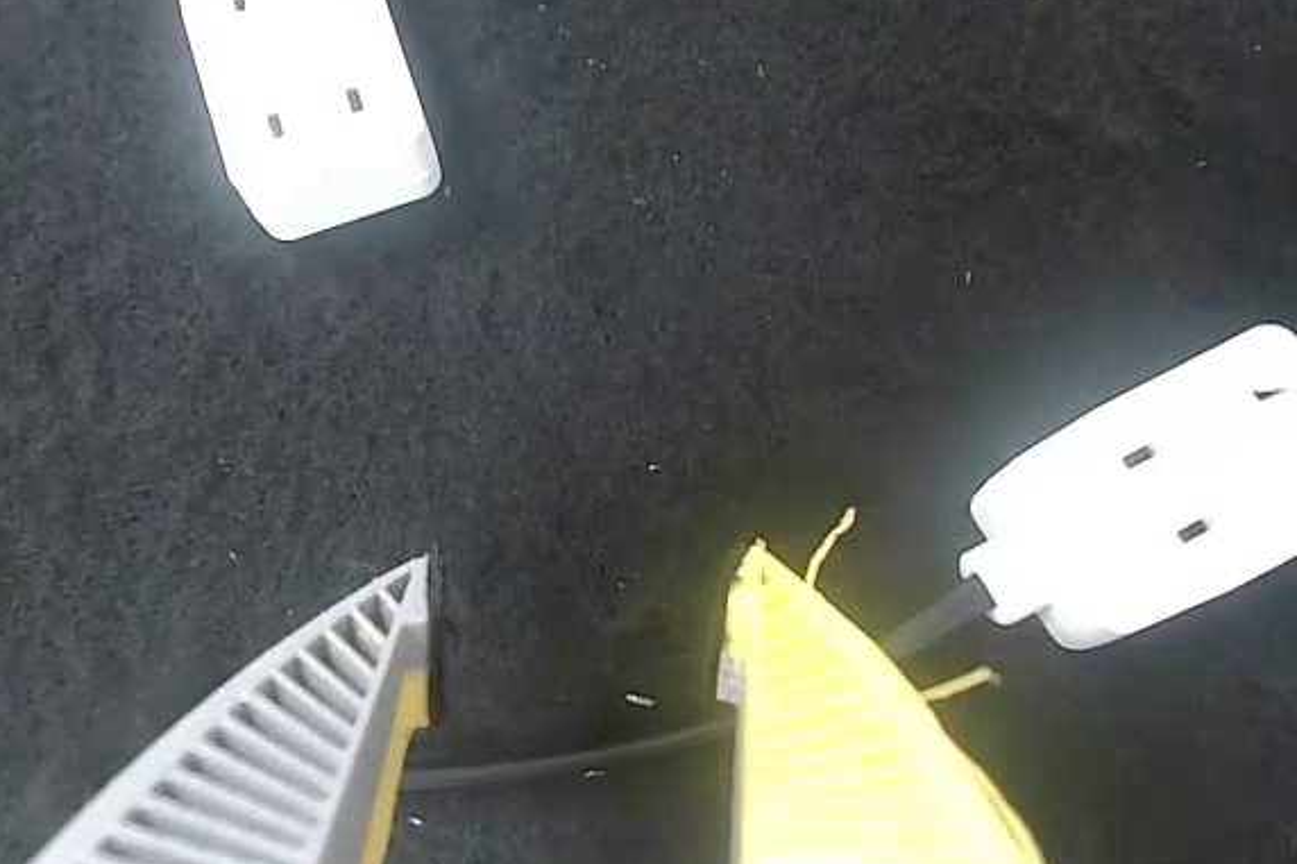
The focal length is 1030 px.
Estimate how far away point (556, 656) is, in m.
0.156
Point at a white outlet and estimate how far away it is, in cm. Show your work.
Pixel: (300, 62)
Endpoints: (203, 89), (395, 27)
Size in the image = √((395 − 203)² + (89 − 27)²) = 202 px
Physical size ≈ 2.9 cm
Depth = focal length × physical size / size in the image = 1030 × 2.9 / 202 = 14.8 cm
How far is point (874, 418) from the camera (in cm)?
16.5
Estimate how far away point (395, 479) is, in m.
0.159
